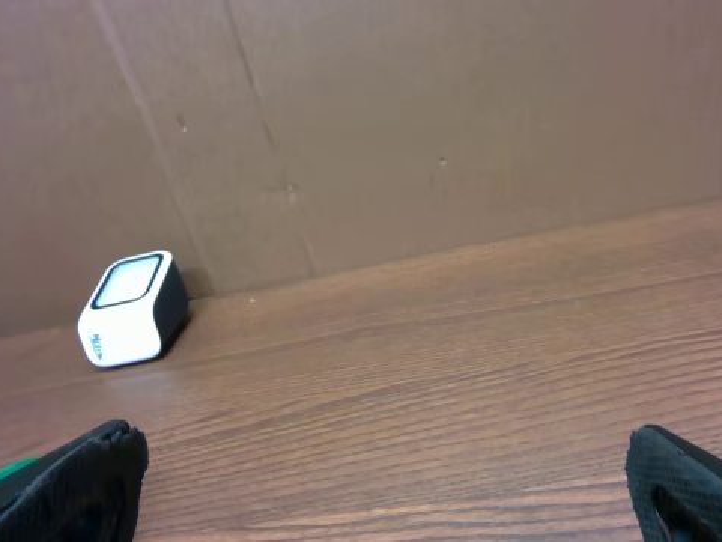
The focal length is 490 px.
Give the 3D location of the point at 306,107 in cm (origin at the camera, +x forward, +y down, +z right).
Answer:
(57.7, -19.2, -6.3)

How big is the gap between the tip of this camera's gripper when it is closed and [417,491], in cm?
24.4

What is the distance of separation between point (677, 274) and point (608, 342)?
0.13 metres

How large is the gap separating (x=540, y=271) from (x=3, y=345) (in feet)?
2.45

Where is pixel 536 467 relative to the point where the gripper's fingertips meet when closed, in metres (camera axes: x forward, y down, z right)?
(0.206, 0.090, 0.104)

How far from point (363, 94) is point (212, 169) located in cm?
21.0

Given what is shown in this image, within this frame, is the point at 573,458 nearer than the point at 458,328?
Yes

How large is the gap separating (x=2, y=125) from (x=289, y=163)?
13.99 inches

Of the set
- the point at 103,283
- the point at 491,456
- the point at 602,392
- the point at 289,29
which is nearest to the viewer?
the point at 491,456

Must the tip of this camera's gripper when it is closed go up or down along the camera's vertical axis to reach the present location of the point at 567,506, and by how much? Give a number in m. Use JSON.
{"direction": "down", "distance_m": 0.101}

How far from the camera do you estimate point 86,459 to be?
0.08 metres

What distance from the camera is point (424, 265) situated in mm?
611

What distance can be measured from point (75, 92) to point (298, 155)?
0.27 m

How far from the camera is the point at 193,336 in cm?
60.2

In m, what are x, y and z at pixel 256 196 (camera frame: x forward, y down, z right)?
(0.631, -0.095, -0.132)

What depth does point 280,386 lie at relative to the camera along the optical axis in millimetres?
457

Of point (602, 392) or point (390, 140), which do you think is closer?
point (602, 392)

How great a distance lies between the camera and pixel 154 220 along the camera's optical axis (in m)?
0.66

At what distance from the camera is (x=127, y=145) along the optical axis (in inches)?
24.36

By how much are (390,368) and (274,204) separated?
0.29 meters

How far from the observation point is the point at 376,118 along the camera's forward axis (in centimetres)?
57.4

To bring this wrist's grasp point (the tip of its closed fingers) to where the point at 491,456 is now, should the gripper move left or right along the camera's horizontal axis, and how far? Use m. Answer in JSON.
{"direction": "right", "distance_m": 0.080}

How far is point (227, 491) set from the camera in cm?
35.6

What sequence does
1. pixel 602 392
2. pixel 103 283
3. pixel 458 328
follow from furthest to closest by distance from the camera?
1. pixel 103 283
2. pixel 458 328
3. pixel 602 392

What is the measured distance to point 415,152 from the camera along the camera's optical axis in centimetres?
58.7

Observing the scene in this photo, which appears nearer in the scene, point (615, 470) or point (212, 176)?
point (615, 470)

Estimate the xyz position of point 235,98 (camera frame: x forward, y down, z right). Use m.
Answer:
(0.581, -0.202, -0.146)
